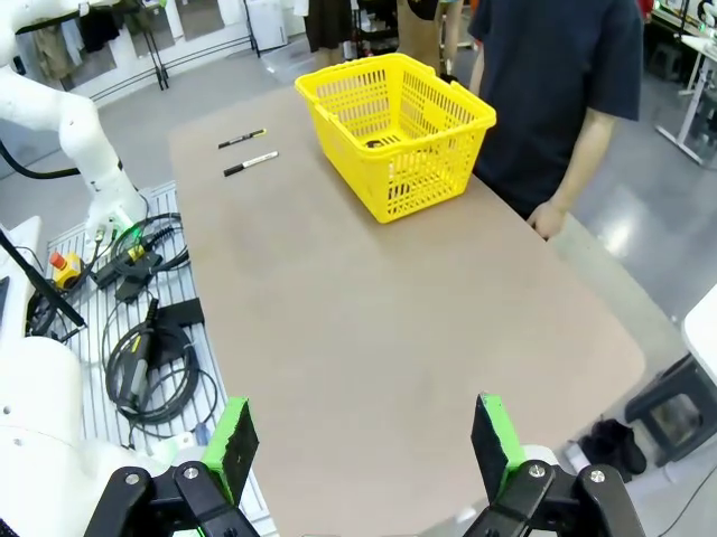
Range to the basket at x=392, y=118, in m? 0.899
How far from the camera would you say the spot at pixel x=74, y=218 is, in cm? 227.5
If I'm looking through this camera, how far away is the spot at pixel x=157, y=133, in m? 2.786
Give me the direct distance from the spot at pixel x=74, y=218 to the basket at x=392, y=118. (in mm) 2432
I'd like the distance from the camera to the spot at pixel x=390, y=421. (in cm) 52.0
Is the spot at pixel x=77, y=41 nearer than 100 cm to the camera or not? nope
